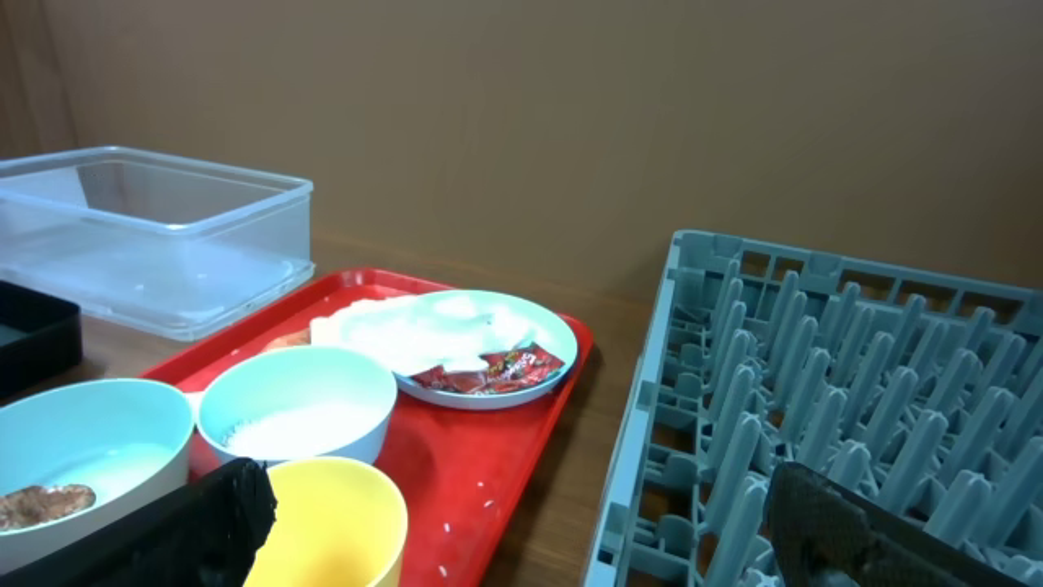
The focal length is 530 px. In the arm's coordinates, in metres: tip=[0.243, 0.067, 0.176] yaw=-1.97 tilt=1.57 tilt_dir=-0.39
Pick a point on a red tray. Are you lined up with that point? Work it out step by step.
Red tray: at (458, 459)
Going straight down, the gripper lands: below the picture
Error right in the picture ≈ -0.025 m
Error up in the picture ≈ 0.210 m
Picture right, in the arm's axes = (cos(yaw), sin(yaw)) = (cos(-1.97), sin(-1.97)) = (-0.389, -0.921)
Picture up, in the arm's axes = (-sin(yaw), cos(yaw)) = (0.921, -0.389)
Move = error right * picture right + error up * picture up = -0.025 * (-0.389, -0.921) + 0.210 * (0.921, -0.389) = (0.203, -0.059) m
Goal = tip + move = (0.243, 0.067) + (0.203, -0.059) = (0.446, 0.008) m
Length of the move = sqrt(0.203^2 + (-0.059)^2) = 0.211 m
Lined up (within 0.02 m)? 0.211 >= 0.02, so no
